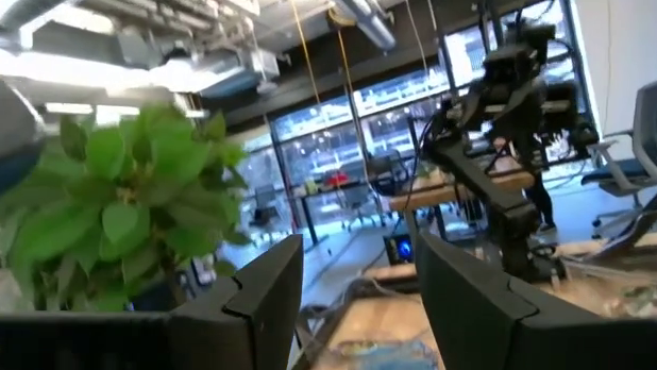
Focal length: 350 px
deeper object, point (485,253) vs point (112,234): Point (485,253)
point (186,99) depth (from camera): 500.6 cm
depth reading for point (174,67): 419.5 cm
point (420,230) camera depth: 216.2 cm
